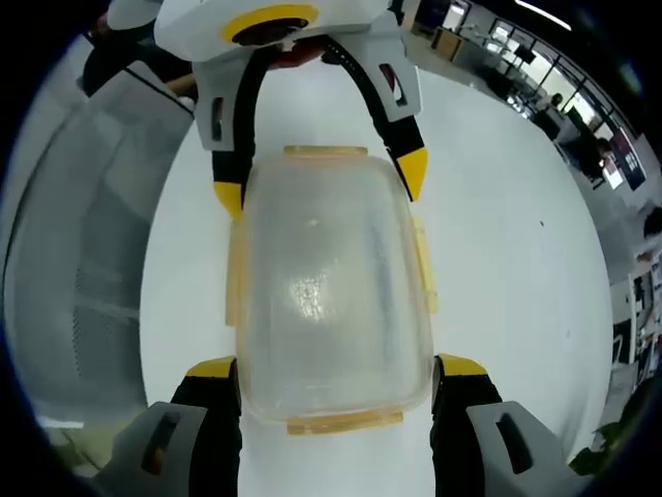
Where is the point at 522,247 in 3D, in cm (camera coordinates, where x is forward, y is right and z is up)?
(23.1, 27.5, 0.9)

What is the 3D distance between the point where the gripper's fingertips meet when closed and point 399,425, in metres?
0.112

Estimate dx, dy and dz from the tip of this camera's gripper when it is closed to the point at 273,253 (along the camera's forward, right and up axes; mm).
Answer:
(39, -58, 56)

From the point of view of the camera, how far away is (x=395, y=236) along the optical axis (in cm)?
17.7

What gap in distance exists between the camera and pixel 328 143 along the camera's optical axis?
245 mm

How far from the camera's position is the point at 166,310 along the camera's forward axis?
160mm

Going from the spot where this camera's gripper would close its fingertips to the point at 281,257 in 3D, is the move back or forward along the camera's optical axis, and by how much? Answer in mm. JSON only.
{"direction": "forward", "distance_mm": 39}

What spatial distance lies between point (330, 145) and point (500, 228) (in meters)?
0.250

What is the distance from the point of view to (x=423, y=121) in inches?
11.49

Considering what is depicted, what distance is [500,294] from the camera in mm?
201

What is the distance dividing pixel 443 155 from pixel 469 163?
51 mm

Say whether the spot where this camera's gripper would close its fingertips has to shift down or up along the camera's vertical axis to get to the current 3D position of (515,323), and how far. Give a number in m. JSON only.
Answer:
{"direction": "down", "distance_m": 0.030}

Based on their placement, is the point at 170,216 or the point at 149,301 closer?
the point at 149,301

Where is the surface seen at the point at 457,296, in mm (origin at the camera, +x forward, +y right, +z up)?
(195, 126, -43)

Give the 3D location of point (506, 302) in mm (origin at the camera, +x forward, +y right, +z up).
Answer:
(198, 206, -58)

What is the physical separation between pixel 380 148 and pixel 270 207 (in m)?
0.166

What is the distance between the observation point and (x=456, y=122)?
0.313 metres

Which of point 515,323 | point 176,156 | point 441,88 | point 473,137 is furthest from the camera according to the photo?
point 441,88

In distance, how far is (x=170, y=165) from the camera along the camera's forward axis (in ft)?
0.760

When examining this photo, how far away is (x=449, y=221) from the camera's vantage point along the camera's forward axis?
0.225 metres

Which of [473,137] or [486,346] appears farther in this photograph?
[473,137]

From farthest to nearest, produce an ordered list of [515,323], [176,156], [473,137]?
[473,137] → [176,156] → [515,323]

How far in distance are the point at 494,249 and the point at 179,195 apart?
0.387m

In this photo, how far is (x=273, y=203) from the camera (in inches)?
6.79

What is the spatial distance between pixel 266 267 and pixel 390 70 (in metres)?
0.157

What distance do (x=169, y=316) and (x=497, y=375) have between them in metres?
0.350

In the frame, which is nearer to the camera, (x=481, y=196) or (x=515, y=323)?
(x=515, y=323)
